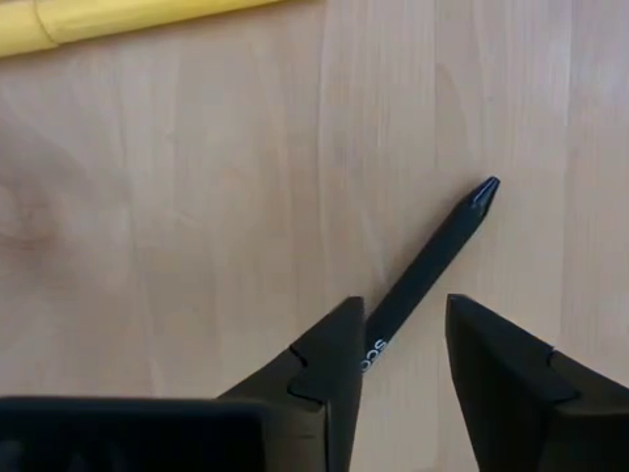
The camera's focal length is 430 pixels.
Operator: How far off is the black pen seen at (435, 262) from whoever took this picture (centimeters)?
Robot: 13.3 centimeters
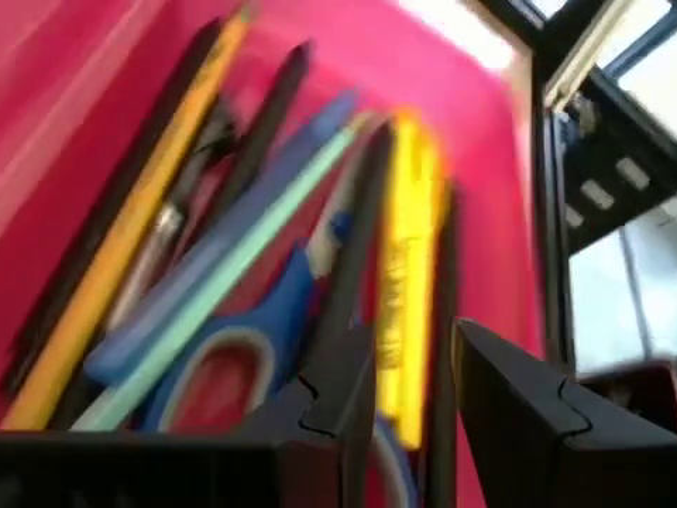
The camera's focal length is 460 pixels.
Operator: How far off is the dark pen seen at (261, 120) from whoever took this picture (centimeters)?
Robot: 17.6 centimeters
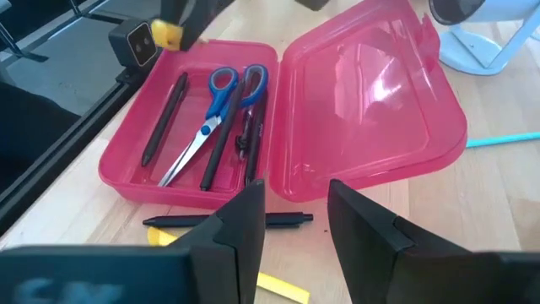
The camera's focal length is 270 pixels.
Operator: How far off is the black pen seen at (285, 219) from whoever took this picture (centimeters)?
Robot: 23.1 centimeters
